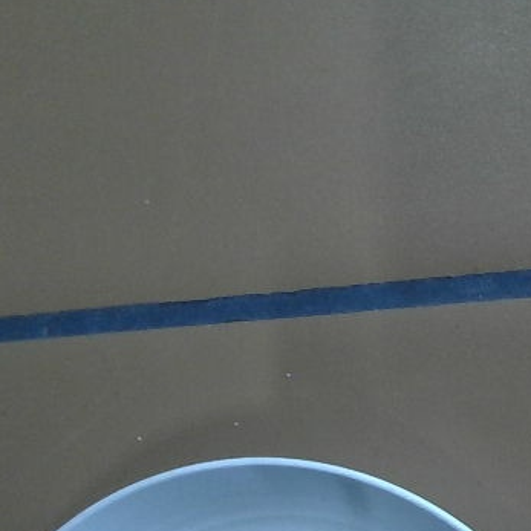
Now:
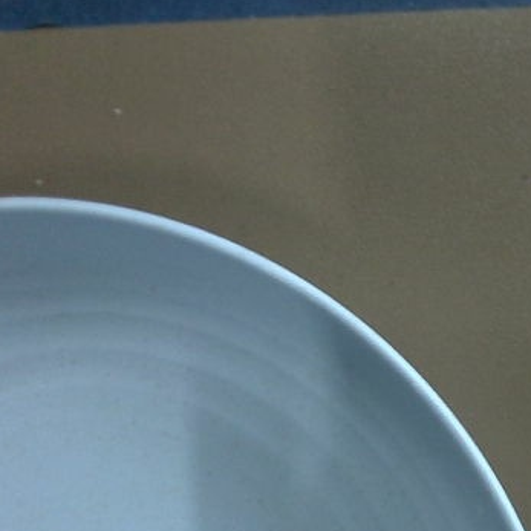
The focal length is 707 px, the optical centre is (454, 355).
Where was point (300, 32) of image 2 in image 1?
[408, 319]
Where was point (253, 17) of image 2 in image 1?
[376, 310]
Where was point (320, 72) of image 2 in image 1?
[423, 344]
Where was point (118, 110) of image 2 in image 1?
[289, 375]
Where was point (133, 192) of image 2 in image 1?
[301, 428]
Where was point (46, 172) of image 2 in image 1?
[242, 417]
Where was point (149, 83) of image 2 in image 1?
[309, 356]
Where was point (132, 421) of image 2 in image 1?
out of view
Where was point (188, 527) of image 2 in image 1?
out of view
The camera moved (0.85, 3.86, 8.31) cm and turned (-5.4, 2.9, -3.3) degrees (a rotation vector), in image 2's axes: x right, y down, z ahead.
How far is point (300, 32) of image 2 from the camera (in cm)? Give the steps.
Match in image 1: (408, 319)
Lens distortion: small
Corrected for the turn = (408, 319) rotated by (5.4, -2.9, 3.3) degrees = (375, 248)
Disparity in y = 248 − 32 = 216 px
Pixels from centre = 248 − 355 = -107 px
Depth = (focal length × move down − pixels from centre × move ahead) ÷ disparity = (707 × 3.86 − (-107) × 8.31) ÷ 216 = (2729.02 − (-889.17)) ÷ 216 = 3618.19 ÷ 216 = 16.8 cm
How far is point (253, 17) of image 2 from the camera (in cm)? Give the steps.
Match in image 1: (376, 310)
Lens distortion: small
Corrected for the turn = (376, 310) rotated by (5.4, -2.9, 3.3) degrees = (343, 236)
Disparity in y = 236 − 17 = 219 px
Pixels from centre = 236 − 355 = -119 px
Depth = (focal length × move down − pixels from centre × move ahead) ÷ disparity = (707 × 3.86 − (-119) × 8.31) ÷ 219 = (2729.02 − (-988.89)) ÷ 219 = 3717.91 ÷ 219 = 17.0 cm
